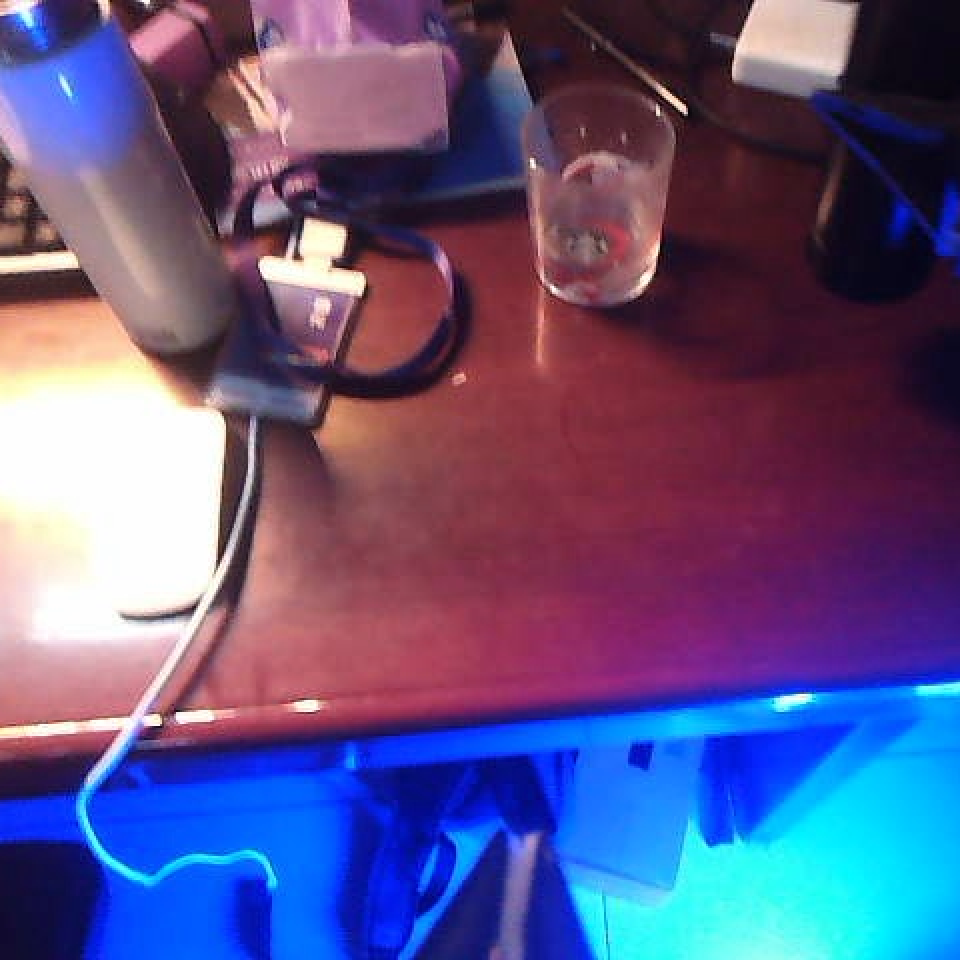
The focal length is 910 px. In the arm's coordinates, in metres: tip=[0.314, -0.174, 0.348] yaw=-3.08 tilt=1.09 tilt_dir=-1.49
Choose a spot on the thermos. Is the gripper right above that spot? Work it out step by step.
Thermos: at (869, 209)
Going straight down, the gripper lands: below the image
Offset right in the image ≈ 0.116 m
Offset up in the image ≈ 0.313 m
Image right, in the arm's axes = (cos(yaw), sin(yaw)) = (cos(-3.08), sin(-3.08)) = (-0.998, -0.062)
Image up, in the arm's axes = (-sin(yaw), cos(yaw)) = (0.062, -0.998)
Move = offset right × image right + offset up × image up = 0.116 × (-0.998, -0.062) + 0.313 × (0.062, -0.998) = (-0.096, -0.320) m
New position = tip + move = (0.314, -0.174) + (-0.096, -0.320) = (0.218, -0.494) m
Length of the move = √((-0.096)² + (-0.320)²) = 0.334 m
Lined up (within 0.02 m)? 0.334 ≥ 0.02, so no
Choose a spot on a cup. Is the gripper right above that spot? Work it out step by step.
Cup: at (597, 193)
Going straight down, the gripper lands: below the image
Offset right in the image ≈ -0.009 m
Offset up in the image ≈ 0.351 m
Image right, in the arm's axes = (cos(yaw), sin(yaw)) = (cos(-3.08), sin(-3.08)) = (-0.998, -0.062)
Image up, in the arm's axes = (-sin(yaw), cos(yaw)) = (0.062, -0.998)
Move = offset right × image right + offset up × image up = -0.009 × (-0.998, -0.062) + 0.351 × (0.062, -0.998) = (0.031, -0.350) m
New position = tip + move = (0.314, -0.174) + (0.031, -0.350) = (0.345, -0.524) m
Length of the move = √(0.031² + (-0.350)²) = 0.351 m
Lined up (within 0.02 m)? 0.351 ≥ 0.02, so no
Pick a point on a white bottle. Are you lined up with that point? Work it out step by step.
White bottle: at (103, 193)
Going straight down, the gripper lands: below the image
Offset right in the image ≈ -0.225 m
Offset up in the image ≈ 0.303 m
Image right, in the arm's axes = (cos(yaw), sin(yaw)) = (cos(-3.08), sin(-3.08)) = (-0.998, -0.062)
Image up, in the arm's axes = (-sin(yaw), cos(yaw)) = (0.062, -0.998)
Move = offset right × image right + offset up × image up = -0.225 × (-0.998, -0.062) + 0.303 × (0.062, -0.998) = (0.243, -0.288) m
New position = tip + move = (0.314, -0.174) + (0.243, -0.288) = (0.557, -0.462) m
Length of the move = √(0.243² + (-0.288)²) = 0.377 m
Lined up (within 0.02 m)? 0.377 ≥ 0.02, so no
